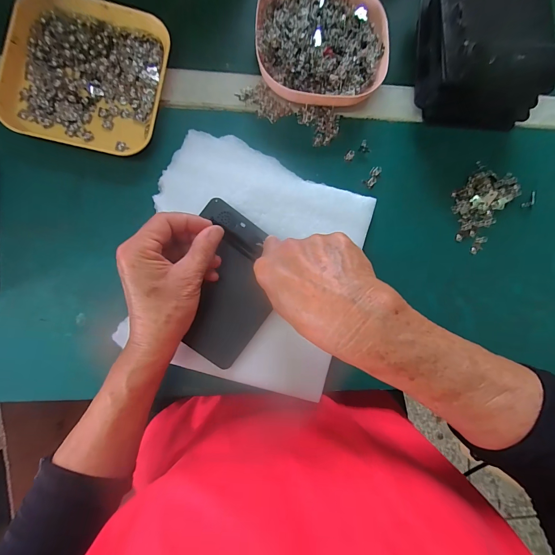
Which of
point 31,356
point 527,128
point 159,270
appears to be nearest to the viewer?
point 159,270

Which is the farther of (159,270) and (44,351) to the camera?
(44,351)

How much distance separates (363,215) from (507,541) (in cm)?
28.5

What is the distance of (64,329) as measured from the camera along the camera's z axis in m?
0.300

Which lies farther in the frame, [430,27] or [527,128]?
[527,128]

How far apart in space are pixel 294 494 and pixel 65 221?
331 millimetres

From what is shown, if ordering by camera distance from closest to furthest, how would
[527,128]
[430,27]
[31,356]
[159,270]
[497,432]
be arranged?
1. [497,432]
2. [159,270]
3. [31,356]
4. [430,27]
5. [527,128]

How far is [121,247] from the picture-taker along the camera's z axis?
0.229 meters

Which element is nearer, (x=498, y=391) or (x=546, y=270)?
(x=498, y=391)

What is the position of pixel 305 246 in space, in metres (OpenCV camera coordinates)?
(0.020, -0.021, 0.227)

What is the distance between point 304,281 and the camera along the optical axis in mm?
213

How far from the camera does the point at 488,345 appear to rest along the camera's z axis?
1.180ft

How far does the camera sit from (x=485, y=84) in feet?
1.055

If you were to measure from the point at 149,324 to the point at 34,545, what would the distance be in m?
0.183

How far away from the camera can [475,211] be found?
0.362 m

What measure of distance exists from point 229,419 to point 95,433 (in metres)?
0.121

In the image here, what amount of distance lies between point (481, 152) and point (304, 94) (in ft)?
0.696

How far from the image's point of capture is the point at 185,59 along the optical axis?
336 millimetres

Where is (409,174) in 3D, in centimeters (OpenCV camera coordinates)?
(14.7, -11.3, 36.1)

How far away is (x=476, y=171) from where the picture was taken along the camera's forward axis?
1.196ft

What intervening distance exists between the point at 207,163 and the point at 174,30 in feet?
0.448

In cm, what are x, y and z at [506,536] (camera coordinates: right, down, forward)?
(15.1, 17.1, 18.9)

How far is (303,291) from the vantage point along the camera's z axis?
0.212 meters
